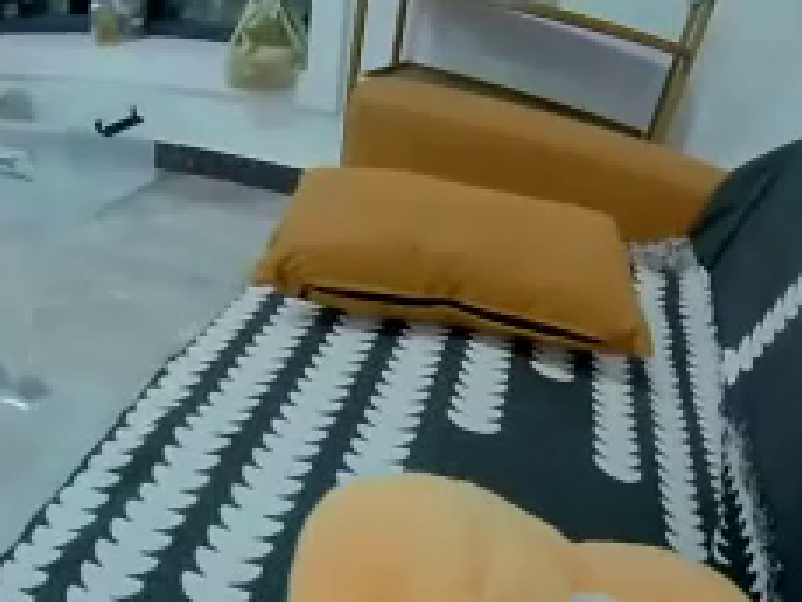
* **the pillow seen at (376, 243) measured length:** 324 mm
